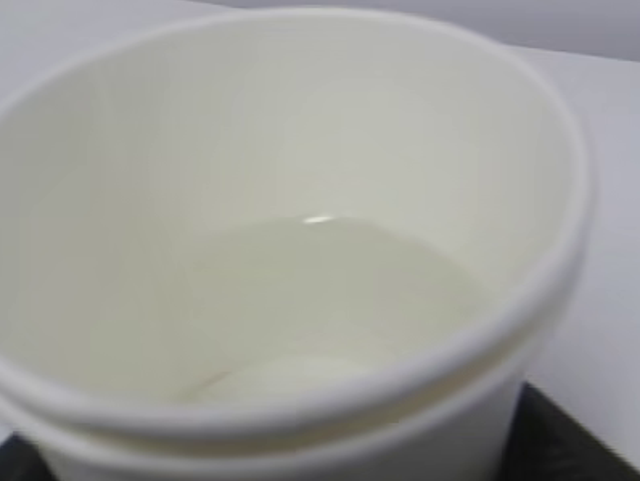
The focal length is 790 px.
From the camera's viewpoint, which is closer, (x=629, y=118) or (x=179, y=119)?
(x=179, y=119)

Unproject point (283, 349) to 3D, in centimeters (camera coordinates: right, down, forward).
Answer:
(-0.6, 1.9, 13.9)

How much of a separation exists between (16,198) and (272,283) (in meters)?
0.05

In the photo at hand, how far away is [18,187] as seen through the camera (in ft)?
0.32

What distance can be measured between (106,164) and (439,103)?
0.149 ft

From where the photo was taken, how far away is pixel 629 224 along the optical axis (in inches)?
8.25

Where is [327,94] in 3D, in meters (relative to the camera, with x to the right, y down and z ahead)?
(0.001, -0.020, 0.108)

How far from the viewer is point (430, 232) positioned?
110 millimetres

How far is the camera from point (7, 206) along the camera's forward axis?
0.316 ft

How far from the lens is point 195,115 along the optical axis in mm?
111

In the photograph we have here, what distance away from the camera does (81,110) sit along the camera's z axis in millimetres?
103

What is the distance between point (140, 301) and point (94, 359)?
0.01 m

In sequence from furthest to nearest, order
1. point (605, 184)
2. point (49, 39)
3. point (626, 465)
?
point (49, 39) > point (605, 184) > point (626, 465)

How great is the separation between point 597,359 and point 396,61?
100 mm

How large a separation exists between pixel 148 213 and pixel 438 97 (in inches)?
1.78

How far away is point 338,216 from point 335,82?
22 mm

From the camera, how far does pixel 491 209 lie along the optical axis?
96mm

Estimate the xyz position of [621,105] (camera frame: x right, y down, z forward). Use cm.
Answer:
(9.6, -4.3, 25.7)

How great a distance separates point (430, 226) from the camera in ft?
0.36

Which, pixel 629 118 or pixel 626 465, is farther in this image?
pixel 629 118

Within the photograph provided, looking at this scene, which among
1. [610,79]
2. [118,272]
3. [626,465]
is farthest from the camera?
[610,79]

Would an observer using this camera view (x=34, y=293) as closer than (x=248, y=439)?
No

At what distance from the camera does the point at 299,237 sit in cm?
12.4
